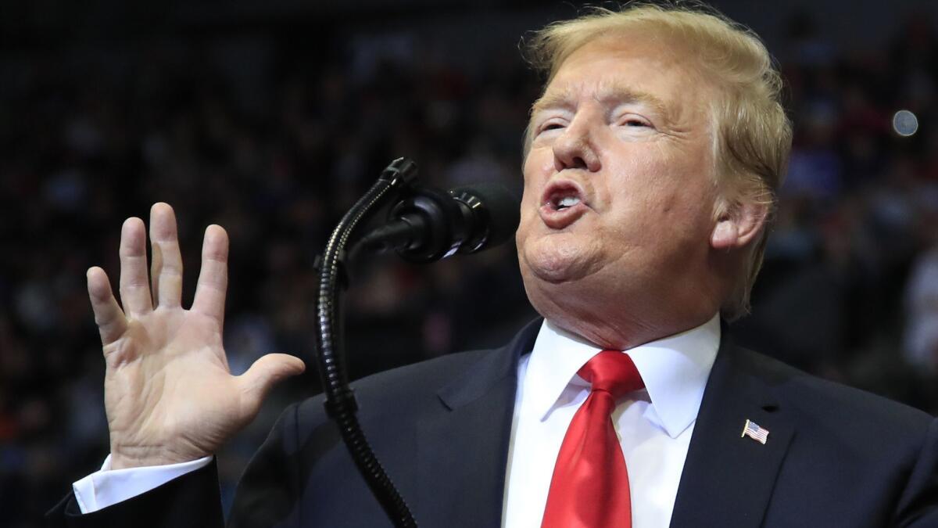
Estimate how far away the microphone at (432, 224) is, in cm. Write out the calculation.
Edge pixels: (358, 239), (516, 230)
Real size across the line of sight: about 11.4 cm
Size in pixels = sqrt((516 - 358)^2 + (239 - 230)^2) = 158 px
Focal length: about 5540 px
Distance = focal length * real size / size in pixels = 5540 * 11.4 / 158 = 399.7 cm
